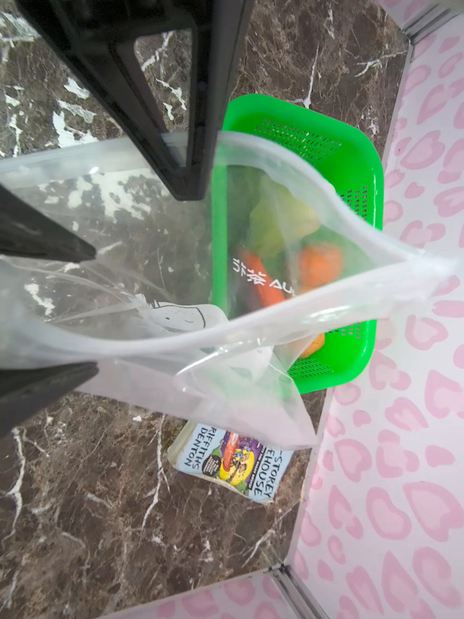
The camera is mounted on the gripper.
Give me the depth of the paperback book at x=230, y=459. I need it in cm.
41.1 centimetres
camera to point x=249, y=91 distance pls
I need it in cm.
40.0 centimetres
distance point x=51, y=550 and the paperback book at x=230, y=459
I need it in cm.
24.4 centimetres
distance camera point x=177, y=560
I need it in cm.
42.0 centimetres
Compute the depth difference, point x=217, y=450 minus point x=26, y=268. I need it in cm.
33.3 centimetres
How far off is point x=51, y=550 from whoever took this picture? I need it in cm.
33.9 centimetres
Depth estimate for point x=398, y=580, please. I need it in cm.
40.2 centimetres
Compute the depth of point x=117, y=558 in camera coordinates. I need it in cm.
37.6 centimetres
